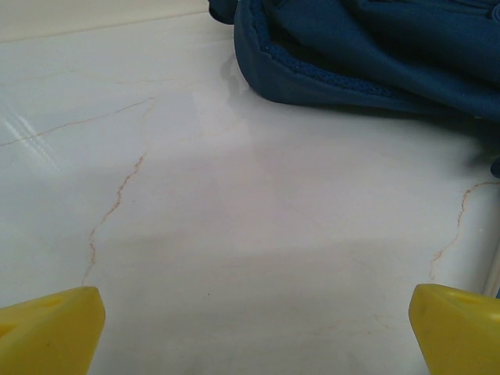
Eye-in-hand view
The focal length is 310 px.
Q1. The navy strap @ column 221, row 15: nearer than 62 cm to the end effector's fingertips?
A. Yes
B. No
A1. A

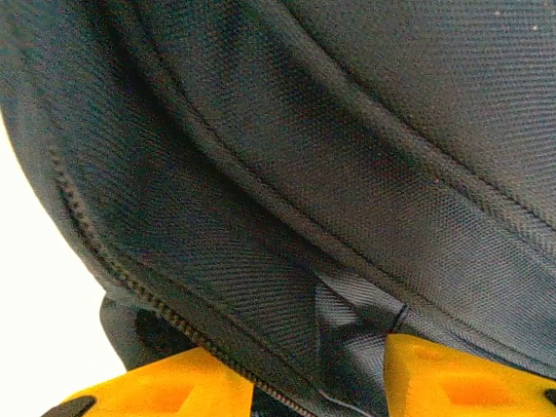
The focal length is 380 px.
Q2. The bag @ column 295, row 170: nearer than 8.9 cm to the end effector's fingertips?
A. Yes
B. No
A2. A

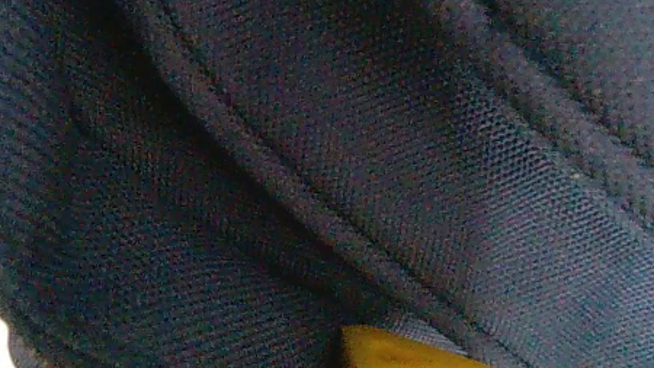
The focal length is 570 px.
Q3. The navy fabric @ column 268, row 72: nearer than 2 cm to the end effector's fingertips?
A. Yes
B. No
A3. B

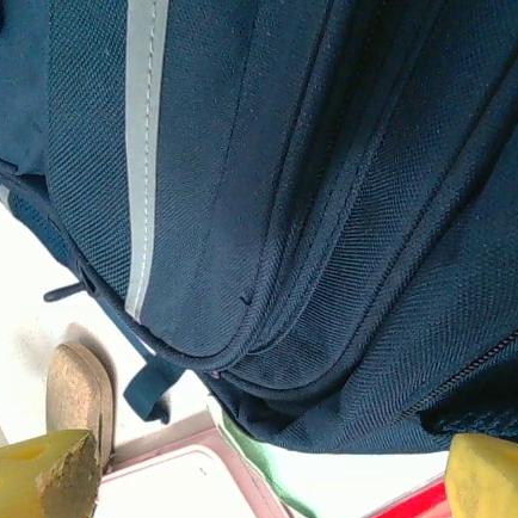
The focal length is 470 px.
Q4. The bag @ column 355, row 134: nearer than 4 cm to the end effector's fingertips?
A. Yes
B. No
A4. B

